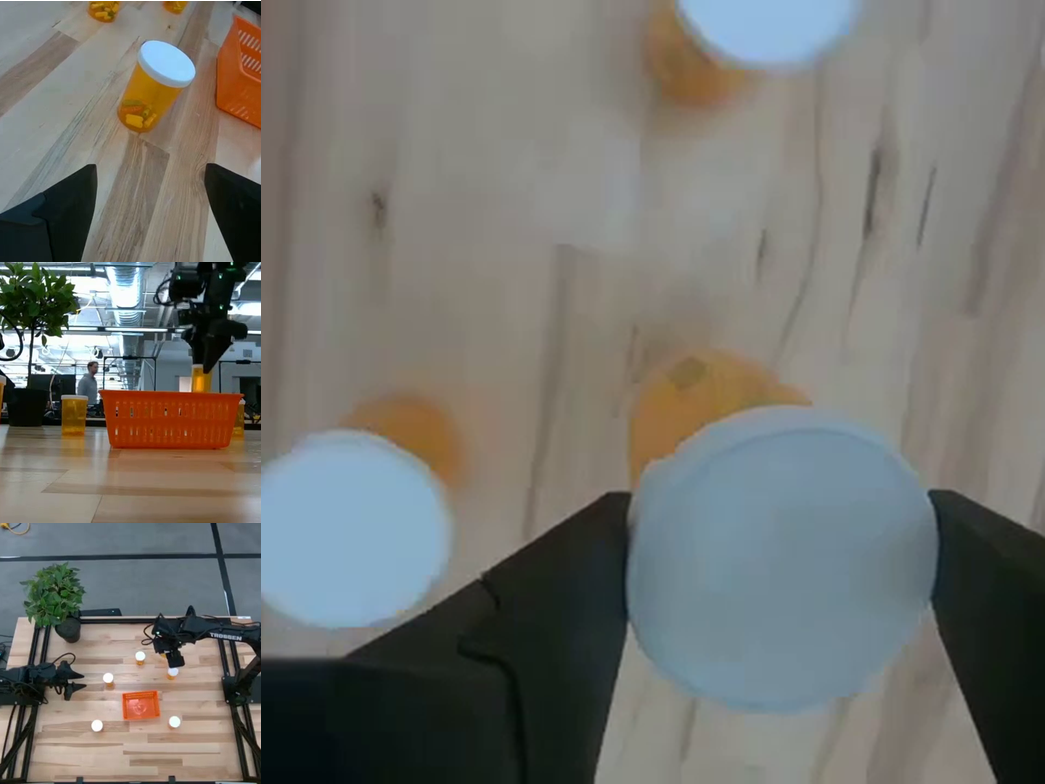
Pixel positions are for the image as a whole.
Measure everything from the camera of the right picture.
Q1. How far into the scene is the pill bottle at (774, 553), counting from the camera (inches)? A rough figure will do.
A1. Roughly 4in from the viewpoint.

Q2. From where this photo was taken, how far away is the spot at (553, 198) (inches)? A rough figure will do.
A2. That's 9in.

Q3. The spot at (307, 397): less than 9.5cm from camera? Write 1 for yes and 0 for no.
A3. 0

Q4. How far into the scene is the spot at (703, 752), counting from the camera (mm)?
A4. Its depth is about 268mm.

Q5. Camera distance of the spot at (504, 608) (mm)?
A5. 68mm.

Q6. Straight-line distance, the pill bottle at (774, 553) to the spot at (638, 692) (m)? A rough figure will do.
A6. Somewhere around 0.19m.

